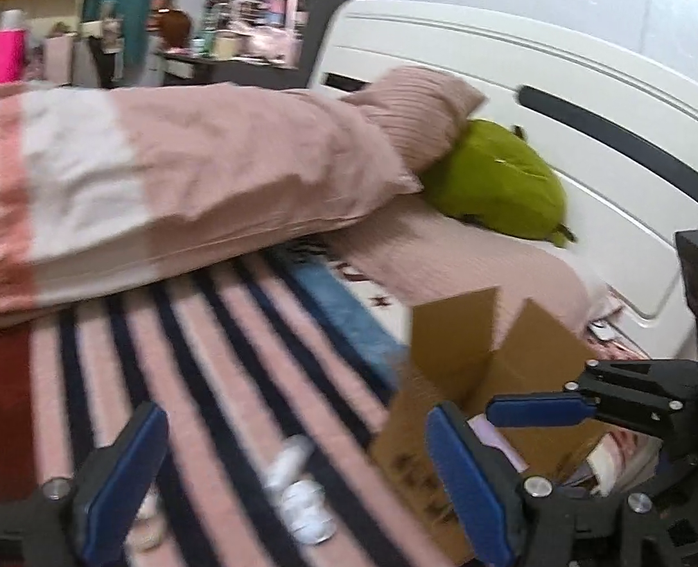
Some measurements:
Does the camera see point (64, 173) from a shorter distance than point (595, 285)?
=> yes
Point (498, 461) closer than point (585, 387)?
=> yes
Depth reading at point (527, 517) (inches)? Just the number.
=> 2.7
